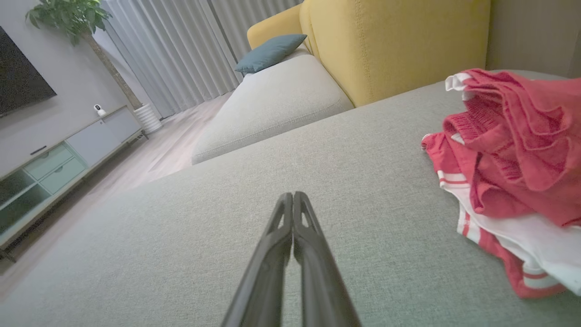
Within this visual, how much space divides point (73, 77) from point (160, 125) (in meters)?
1.083

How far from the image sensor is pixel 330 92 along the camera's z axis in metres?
0.706

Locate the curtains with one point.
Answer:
(181, 45)

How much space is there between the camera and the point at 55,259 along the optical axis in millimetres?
423

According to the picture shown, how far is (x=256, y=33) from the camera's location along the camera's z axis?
8.395 feet

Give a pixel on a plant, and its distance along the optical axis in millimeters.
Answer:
(68, 18), 2412 millimeters

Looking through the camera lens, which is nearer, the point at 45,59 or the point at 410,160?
the point at 410,160

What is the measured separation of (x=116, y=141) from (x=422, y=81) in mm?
3057

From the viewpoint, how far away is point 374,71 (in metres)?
0.538

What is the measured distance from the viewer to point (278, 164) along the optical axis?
36.5 centimetres

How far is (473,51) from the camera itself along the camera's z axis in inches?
19.67

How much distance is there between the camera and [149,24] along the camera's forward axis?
3156 millimetres

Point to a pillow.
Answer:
[270, 52]

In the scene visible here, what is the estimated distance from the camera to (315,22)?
1.169 metres

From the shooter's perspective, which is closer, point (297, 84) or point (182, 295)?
point (182, 295)

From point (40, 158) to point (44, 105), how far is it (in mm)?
861

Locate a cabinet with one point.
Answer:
(68,154)

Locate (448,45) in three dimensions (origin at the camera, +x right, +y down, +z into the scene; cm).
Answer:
(35.5, -30.8, 48.9)

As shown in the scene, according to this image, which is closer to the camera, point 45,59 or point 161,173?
point 161,173

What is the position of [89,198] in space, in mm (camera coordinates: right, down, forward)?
(-1790, 146, 1931)

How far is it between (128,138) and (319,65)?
2.635 meters
